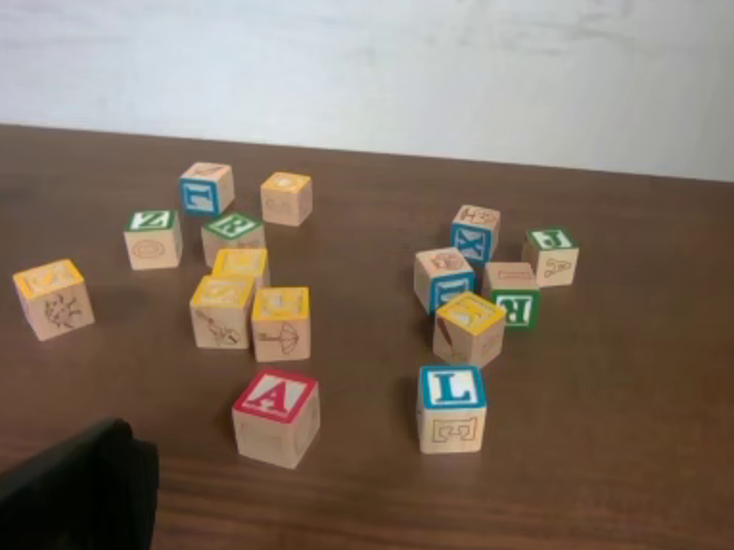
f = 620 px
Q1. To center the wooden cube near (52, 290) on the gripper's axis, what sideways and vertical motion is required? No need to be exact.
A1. left by 225 millimeters; down by 106 millimeters

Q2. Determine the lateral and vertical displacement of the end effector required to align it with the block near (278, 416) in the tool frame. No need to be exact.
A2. left by 75 millimeters; down by 121 millimeters

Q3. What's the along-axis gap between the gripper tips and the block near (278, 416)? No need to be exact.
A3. 146 millimeters

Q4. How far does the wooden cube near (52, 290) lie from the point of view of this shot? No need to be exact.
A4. 351 millimeters

